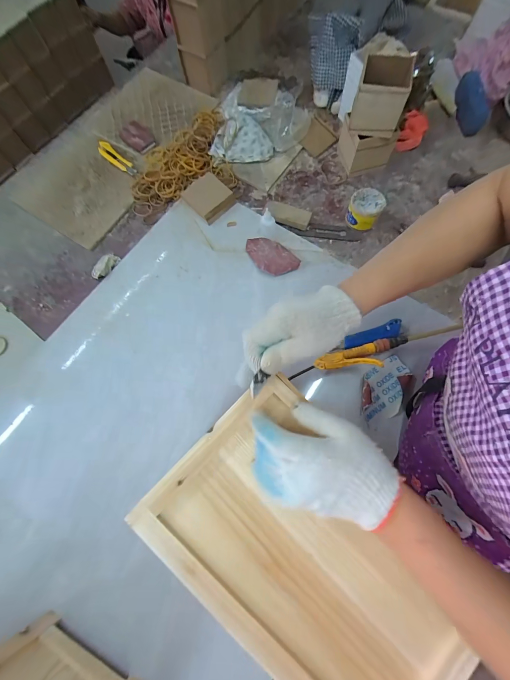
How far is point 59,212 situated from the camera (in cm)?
75.0

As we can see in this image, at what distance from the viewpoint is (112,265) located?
69.5 centimetres

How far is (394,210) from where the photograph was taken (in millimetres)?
698

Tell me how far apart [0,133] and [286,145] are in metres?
1.128

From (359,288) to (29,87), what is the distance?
5.124 ft

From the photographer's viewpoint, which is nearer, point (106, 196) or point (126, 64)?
point (106, 196)

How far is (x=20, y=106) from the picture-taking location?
1100mm

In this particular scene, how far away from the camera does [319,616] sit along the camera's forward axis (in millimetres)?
301

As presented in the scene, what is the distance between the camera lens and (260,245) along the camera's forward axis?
2.149ft

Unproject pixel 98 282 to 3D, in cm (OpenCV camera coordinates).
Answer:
(-38.8, -14.3, 69.3)

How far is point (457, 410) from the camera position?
0.294 meters

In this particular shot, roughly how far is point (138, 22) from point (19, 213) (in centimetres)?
146.1

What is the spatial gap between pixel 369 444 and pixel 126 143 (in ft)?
3.189

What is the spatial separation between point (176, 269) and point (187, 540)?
543mm

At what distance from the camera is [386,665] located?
0.950 ft

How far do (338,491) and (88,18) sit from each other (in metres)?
2.149

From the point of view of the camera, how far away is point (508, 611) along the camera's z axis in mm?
217

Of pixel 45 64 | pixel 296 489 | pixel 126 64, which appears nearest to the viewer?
pixel 296 489

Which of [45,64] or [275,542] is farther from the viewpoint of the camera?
[45,64]

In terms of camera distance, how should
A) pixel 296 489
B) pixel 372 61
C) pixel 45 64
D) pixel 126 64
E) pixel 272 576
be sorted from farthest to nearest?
pixel 126 64
pixel 45 64
pixel 372 61
pixel 272 576
pixel 296 489

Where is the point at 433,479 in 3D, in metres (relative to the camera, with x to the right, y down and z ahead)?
(0.271, 0.212, 0.424)

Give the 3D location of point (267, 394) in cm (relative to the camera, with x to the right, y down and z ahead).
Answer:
(1.5, 6.6, 34.1)

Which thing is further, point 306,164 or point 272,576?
point 306,164
